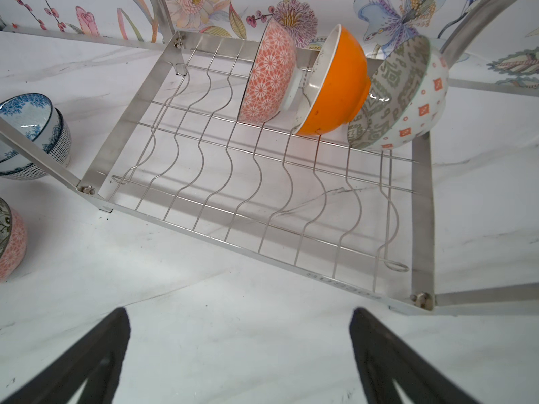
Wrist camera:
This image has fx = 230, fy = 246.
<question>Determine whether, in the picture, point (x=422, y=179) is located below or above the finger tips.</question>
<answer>Above.</answer>
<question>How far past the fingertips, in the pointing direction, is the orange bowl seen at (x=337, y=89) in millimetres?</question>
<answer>183 mm.</answer>
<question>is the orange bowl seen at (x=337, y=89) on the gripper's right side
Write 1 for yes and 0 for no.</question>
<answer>1</answer>
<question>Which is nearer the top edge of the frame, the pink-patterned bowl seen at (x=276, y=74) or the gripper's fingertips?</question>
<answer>The pink-patterned bowl seen at (x=276, y=74).</answer>
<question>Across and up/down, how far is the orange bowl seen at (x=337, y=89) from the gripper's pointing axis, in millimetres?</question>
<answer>96 mm right, 75 mm up.</answer>
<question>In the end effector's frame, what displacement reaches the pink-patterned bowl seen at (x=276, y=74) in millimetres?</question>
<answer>39 mm right, 86 mm up, 209 mm forward.</answer>
